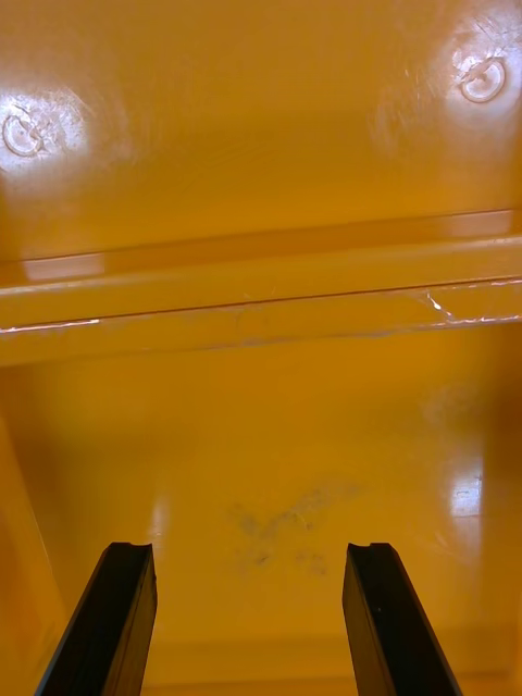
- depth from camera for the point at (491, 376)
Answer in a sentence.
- I'd say 226 mm.
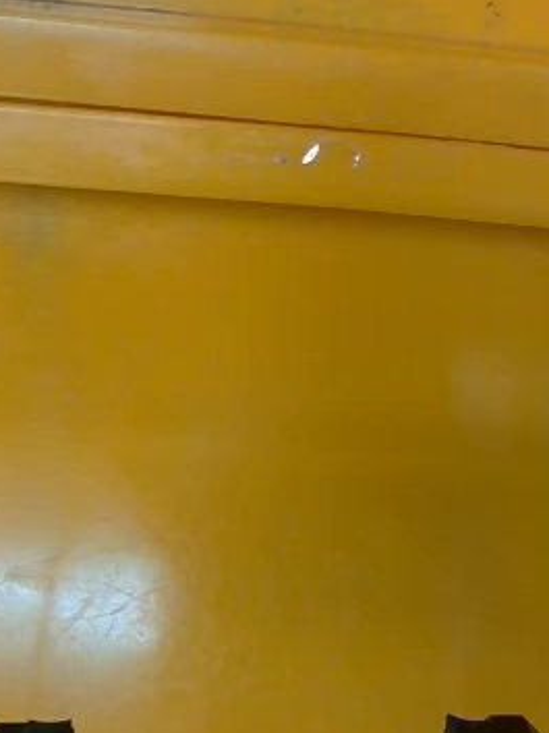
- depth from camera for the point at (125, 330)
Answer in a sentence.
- I'd say 236 mm.
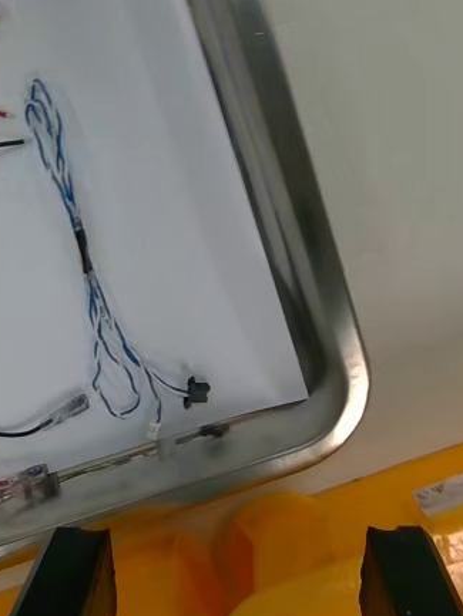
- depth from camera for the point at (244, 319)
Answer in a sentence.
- I'd say 248 mm.
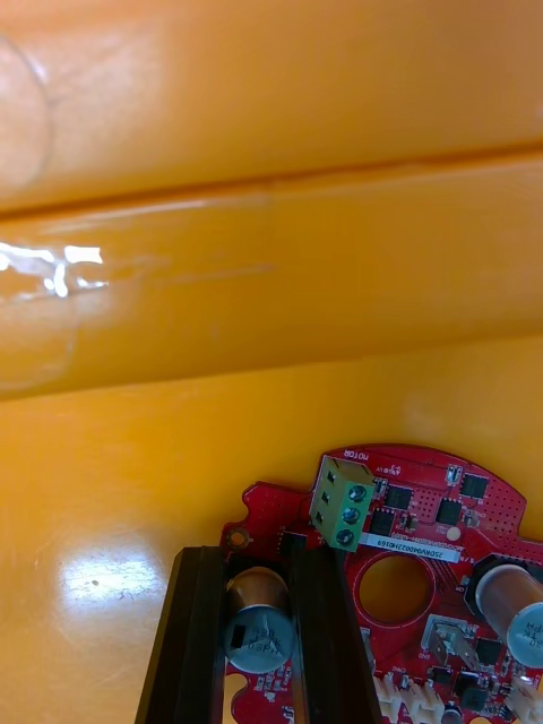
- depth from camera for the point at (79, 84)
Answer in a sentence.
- I'd say 89 mm.
